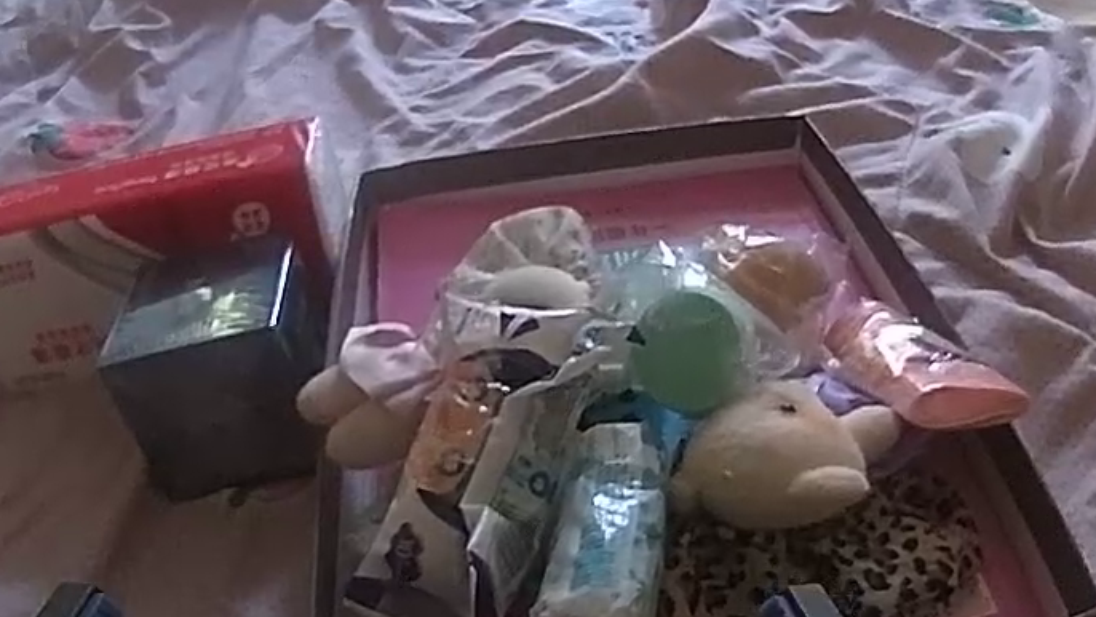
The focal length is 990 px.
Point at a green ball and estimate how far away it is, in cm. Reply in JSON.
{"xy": [686, 344], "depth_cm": 29.2}
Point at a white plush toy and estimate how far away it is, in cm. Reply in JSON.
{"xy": [774, 448], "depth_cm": 26.0}
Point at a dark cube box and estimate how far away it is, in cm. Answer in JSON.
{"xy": [214, 384], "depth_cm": 35.6}
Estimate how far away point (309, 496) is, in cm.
37.3
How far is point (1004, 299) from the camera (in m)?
0.359
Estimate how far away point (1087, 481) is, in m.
0.296
